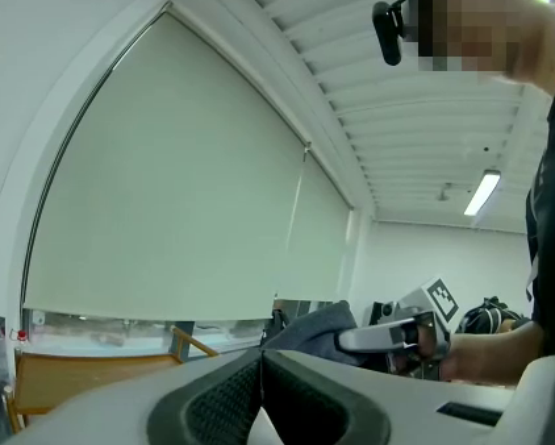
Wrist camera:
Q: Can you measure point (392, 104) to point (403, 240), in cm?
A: 293.7
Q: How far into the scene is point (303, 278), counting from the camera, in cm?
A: 216.6
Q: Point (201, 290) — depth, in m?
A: 1.124
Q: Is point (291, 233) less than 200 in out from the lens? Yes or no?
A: Yes.
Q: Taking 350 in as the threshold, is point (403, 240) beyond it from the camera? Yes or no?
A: No.
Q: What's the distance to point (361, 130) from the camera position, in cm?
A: 240.3
